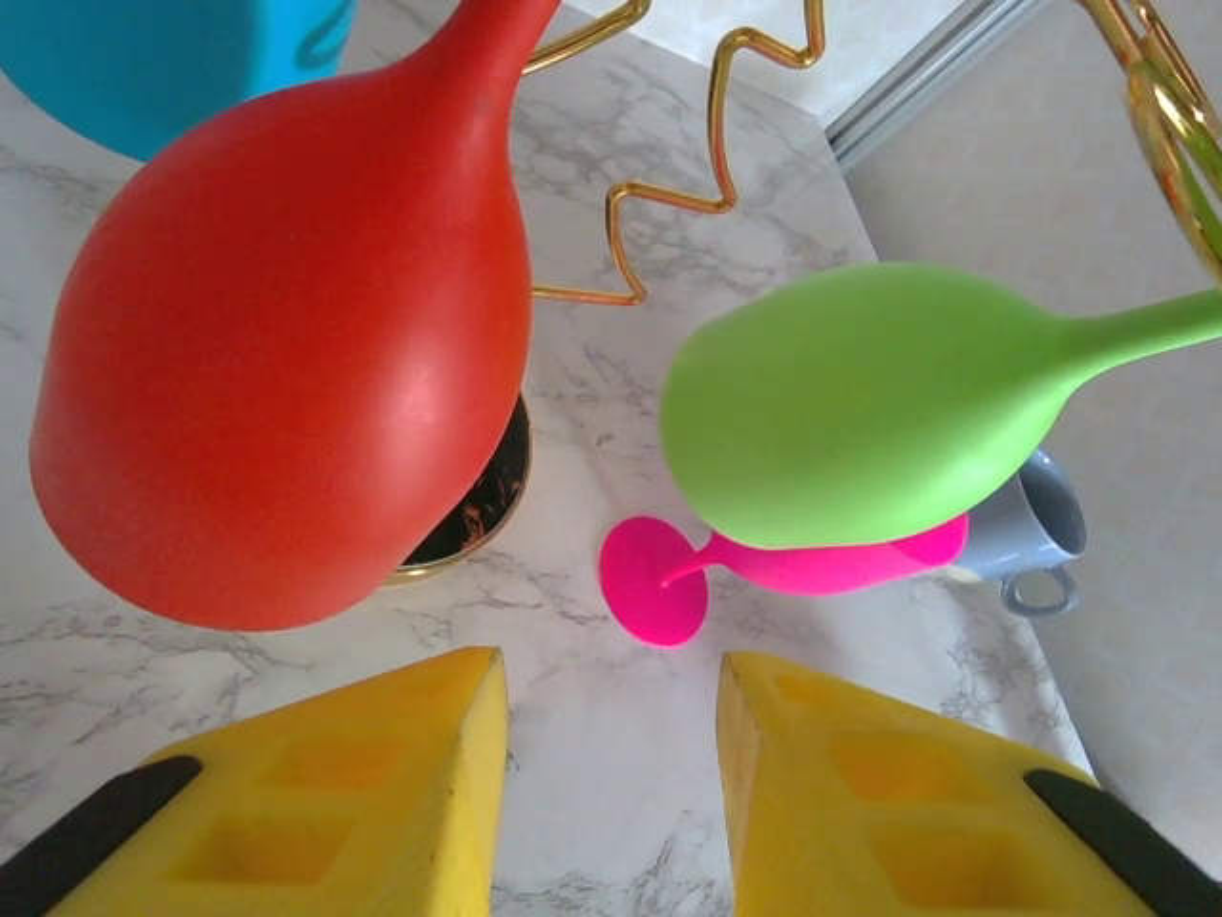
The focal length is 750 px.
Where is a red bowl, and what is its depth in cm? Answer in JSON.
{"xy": [289, 365], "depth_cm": 10.8}
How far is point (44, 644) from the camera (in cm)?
25.2
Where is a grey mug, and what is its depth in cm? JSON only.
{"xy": [1032, 537], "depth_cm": 51.6}
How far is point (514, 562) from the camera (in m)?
0.372
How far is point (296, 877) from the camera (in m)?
0.061
